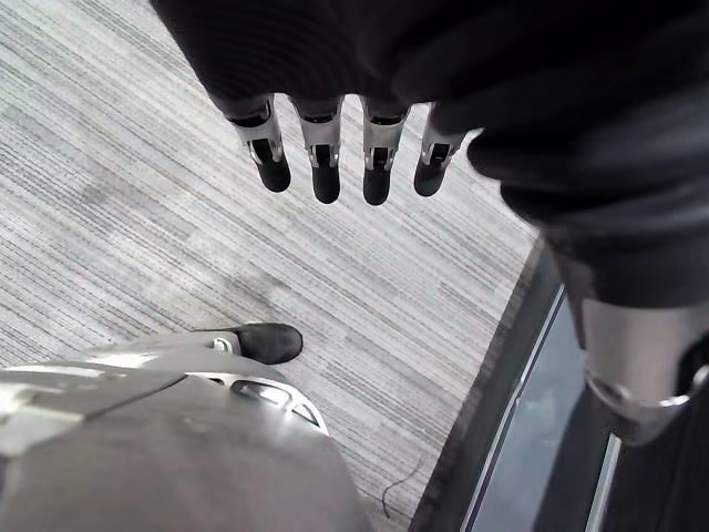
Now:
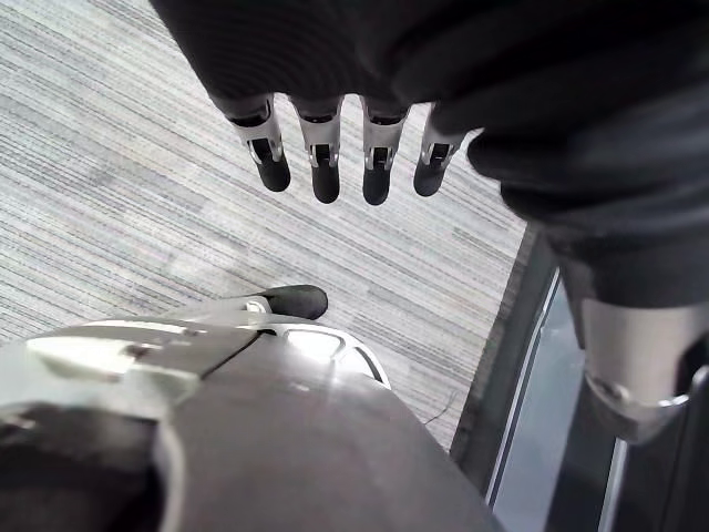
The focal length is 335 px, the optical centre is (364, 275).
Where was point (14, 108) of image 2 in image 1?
[23, 120]
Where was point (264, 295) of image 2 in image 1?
[236, 331]
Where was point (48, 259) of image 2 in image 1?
[25, 270]
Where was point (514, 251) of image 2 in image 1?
[499, 312]
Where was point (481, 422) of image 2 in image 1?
[448, 492]
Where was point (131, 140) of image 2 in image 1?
[130, 163]
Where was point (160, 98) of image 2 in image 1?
[166, 127]
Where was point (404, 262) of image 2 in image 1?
[387, 311]
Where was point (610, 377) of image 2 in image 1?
on the gripper
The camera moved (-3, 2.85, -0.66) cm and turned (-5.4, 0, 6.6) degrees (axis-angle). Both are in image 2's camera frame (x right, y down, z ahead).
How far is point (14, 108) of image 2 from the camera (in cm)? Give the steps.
Same point in image 1: (23, 120)
Lens distortion: small
With the camera's turn undone = (23, 120) rotated by (5.4, 0, -6.6) degrees = (-10, 123)
Parallax in x = -10 - 14 = -24 px
Pixels from centre = -10 - 364 = -374 px
Depth = (focal length * move right - pixels from centre * move ahead) / parallax = (335 * (-3) - (-374) * (-0.66)) / (-24) = (-1005 - 246.84) / (-24) = -1251.84 / (-24) = 52.2 cm
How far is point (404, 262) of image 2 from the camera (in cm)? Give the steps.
Same point in image 1: (387, 311)
Lens distortion: small
With the camera's turn undone = (387, 311) rotated by (5.4, 0, -6.6) degrees = (389, 276)
Parallax in x = 389 - 404 = -15 px
Pixels from centre = 389 - 364 = 25 px
Depth = (focal length * move right - pixels from centre * move ahead) / parallax = (335 * (-3) - 25 * (-0.66)) / (-15) = (-1005 - (-16.5)) / (-15) = -988.5 / (-15) = 65.9 cm
